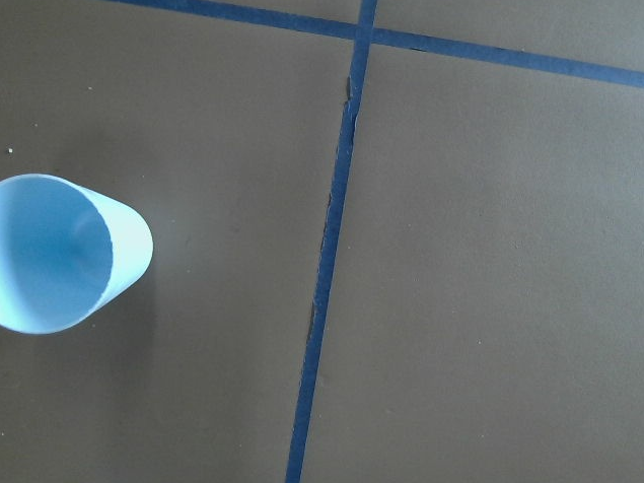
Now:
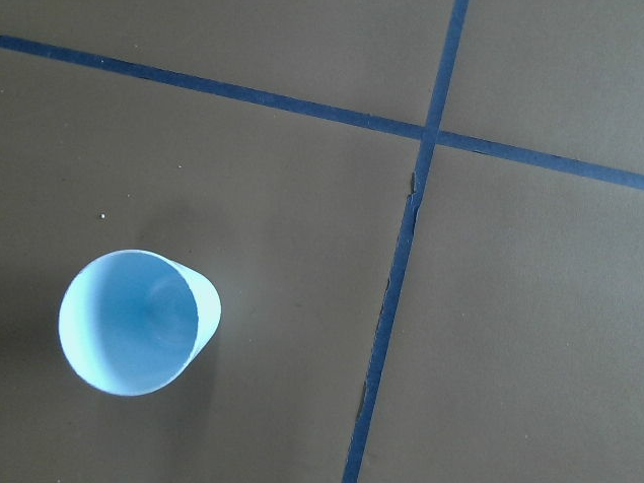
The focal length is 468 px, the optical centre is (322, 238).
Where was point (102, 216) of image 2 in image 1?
[10, 151]
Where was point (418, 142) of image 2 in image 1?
[351, 42]
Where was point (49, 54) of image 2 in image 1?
out of view
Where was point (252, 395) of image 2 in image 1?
[196, 327]
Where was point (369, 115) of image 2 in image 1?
[296, 14]
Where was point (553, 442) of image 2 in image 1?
[506, 346]
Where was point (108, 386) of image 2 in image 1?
[20, 323]
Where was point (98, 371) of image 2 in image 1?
[9, 309]
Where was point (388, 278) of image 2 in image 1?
[330, 193]
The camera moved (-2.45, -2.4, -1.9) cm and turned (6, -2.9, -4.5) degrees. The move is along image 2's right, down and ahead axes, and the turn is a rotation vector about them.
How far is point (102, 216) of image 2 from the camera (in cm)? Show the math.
Same point in image 1: (10, 151)
Lens distortion: small
Without the rotation = (10, 151) rotated by (-6, 2.9, 4.5) degrees = (53, 181)
Parallax in x = 53 − 102 = -49 px
Pixels from centre = 53 − 322 = -269 px
Depth = (focal length × move right − pixels from centre × move ahead) / parallax = (468 × (-2.45) − (-269) × (-1.9)) / (-49) = (-1146.6 − 511.1) / (-49) = -1657.7 / (-49) = 33.8 cm
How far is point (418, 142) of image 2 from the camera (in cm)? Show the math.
Same point in image 1: (351, 42)
Lens distortion: small
Without the rotation = (351, 42) rotated by (-6, 2.9, 4.5) degrees = (386, 100)
Parallax in y = 100 − 142 = -42 px
Pixels from centre = 100 − 238 = -138 px
Depth = (focal length × move down − pixels from centre × move ahead) / parallax = (468 × (-2.4) − (-138) × (-1.9)) / (-42) = (-1123.2 − 262.2) / (-42) = -1385.4 / (-42) = 33.0 cm
